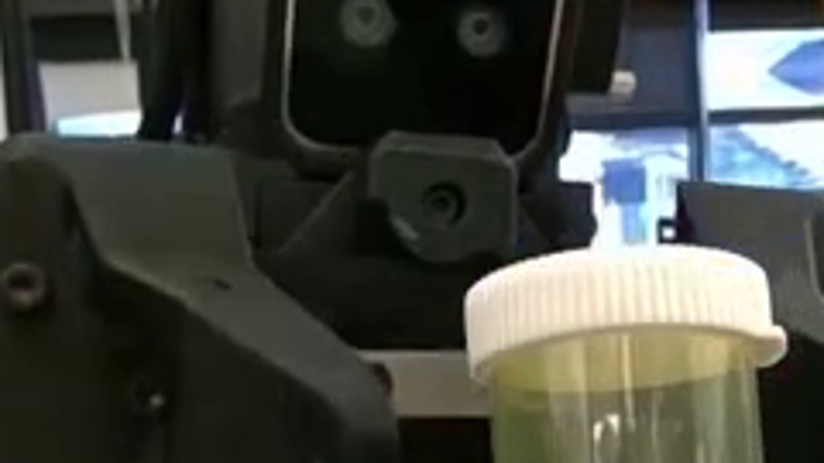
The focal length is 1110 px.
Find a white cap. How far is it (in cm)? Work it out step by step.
Pixel: (585, 293)
Edges: (465, 314), (770, 303)
Span in pixels = sqrt((770 - 465)^2 + (314 - 303)^2) = 305 px
Real span: about 2.5 cm
Depth = focal length * real span / span in pixels = 1110 * 2.5 / 305 = 9.1 cm
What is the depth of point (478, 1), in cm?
17.7
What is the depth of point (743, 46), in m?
4.020
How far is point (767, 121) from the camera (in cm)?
404.9
